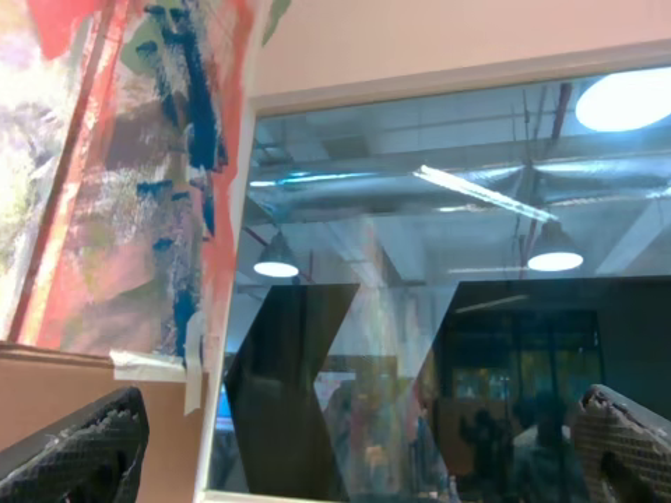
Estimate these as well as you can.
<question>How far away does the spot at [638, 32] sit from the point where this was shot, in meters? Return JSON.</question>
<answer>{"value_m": 0.870}</answer>
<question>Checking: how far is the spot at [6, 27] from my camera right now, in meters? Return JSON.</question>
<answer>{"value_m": 0.599}</answer>
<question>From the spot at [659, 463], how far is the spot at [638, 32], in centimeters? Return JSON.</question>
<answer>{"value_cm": 108.3}</answer>
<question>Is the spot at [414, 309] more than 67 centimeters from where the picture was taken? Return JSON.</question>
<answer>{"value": true}</answer>
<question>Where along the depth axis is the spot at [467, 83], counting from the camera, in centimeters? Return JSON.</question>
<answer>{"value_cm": 101.4}</answer>
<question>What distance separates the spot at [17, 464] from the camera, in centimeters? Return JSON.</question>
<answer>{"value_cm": 6.6}</answer>
